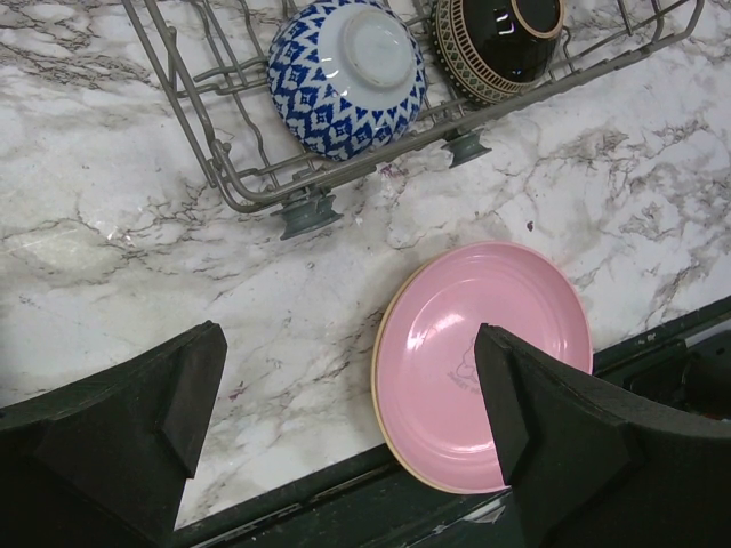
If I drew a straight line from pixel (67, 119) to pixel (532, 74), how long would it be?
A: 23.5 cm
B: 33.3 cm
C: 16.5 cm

B: 33.3 cm

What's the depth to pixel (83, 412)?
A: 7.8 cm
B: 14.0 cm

A: 7.8 cm

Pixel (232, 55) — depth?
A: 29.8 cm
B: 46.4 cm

A: 29.8 cm

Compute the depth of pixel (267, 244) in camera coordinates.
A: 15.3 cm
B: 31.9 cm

B: 31.9 cm

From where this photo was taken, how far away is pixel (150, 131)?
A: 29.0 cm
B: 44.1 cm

A: 29.0 cm

